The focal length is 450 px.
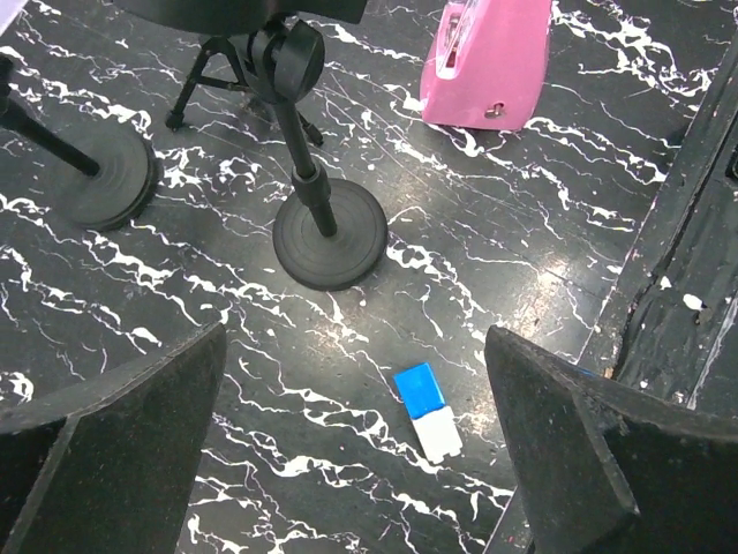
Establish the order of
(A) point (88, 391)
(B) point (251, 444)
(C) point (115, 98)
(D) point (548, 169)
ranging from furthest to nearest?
1. (C) point (115, 98)
2. (D) point (548, 169)
3. (B) point (251, 444)
4. (A) point (88, 391)

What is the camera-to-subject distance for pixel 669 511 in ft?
0.209

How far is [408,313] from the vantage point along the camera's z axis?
42.3 cm

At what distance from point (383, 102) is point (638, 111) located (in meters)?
0.258

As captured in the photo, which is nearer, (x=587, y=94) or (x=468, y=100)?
(x=468, y=100)

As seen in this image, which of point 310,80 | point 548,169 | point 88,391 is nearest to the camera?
point 88,391

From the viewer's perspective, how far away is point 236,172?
0.458 m

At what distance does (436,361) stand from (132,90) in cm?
42.6

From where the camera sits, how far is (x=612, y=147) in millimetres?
445

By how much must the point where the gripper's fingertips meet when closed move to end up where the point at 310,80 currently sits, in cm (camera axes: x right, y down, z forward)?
(-1.8, -9.7, 2.8)

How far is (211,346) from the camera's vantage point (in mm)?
136

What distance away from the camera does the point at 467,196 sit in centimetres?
44.2

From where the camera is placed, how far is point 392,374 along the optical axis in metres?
0.413

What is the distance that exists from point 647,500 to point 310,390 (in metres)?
0.364

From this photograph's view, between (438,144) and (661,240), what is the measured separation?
0.233m

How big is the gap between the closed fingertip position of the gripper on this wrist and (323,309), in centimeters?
27.9

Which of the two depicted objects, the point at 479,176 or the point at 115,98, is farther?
the point at 115,98

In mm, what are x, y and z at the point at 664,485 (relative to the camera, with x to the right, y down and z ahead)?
(43, 29, 63)

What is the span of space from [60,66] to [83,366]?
33.1cm

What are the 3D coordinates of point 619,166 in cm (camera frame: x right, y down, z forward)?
(25.5, -11.2, 44.1)

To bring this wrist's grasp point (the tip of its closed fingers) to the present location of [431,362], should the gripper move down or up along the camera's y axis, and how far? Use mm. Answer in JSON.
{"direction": "down", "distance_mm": 57}

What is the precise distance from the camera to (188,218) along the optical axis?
0.451 metres

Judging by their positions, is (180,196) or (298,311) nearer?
(298,311)

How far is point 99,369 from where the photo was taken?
1.397ft

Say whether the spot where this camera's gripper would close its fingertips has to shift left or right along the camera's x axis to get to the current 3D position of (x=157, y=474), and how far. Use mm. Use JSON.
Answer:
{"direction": "left", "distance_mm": 44}

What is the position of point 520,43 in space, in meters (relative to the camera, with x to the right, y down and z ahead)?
(0.125, -0.185, 0.350)

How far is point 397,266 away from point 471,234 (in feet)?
0.254
